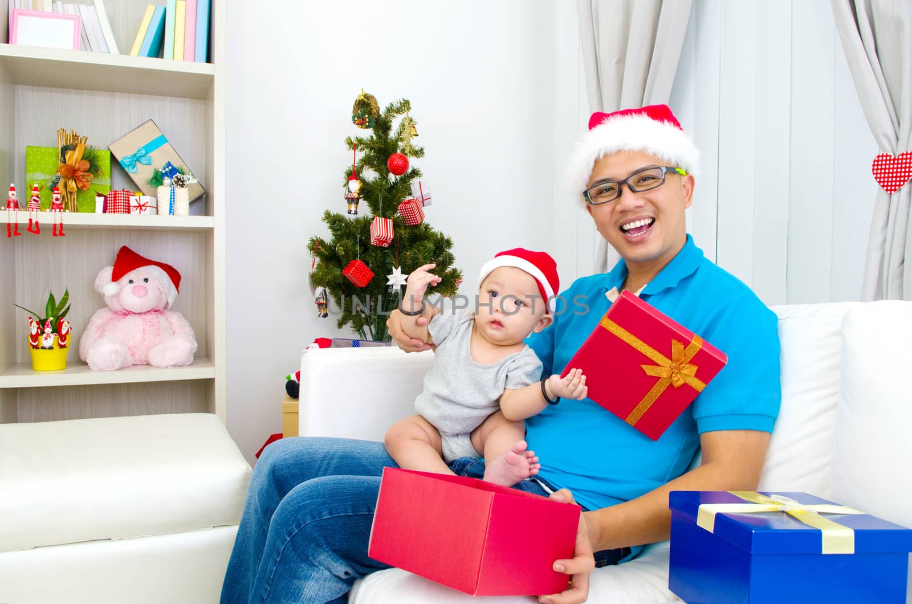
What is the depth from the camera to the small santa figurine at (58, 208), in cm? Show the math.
Opposite edges: (56, 186), (58, 236)
Real span across the line of sight ≈ 17.2 cm
Apparent span = √((58 − 56)² + (236 − 186)²) = 50 px
Focal length ≈ 660 px
Distance = focal length × real span ÷ apparent span = 660 × 17.2 ÷ 50 = 227.0 cm
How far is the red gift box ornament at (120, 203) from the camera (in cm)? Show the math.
Opposite edges: (105, 194), (134, 194)
Real span across the line of sight ≈ 10.5 cm
Apparent span = 134 − 105 = 29 px
Distance = focal length × real span ÷ apparent span = 660 × 10.5 ÷ 29 = 239.0 cm
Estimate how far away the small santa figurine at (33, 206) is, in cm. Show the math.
Opposite edges: (34, 184), (33, 234)
Real span across the line of sight ≈ 16.8 cm
Apparent span = √((34 − 33)² + (234 − 184)²) = 50 px
Distance = focal length × real span ÷ apparent span = 660 × 16.8 ÷ 50 = 221.8 cm
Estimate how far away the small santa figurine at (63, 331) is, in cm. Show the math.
Opposite edges: (64, 319), (64, 348)
Real span across the line of sight ≈ 10.3 cm
Apparent span = 348 − 319 = 29 px
Distance = focal length × real span ÷ apparent span = 660 × 10.3 ÷ 29 = 234.4 cm
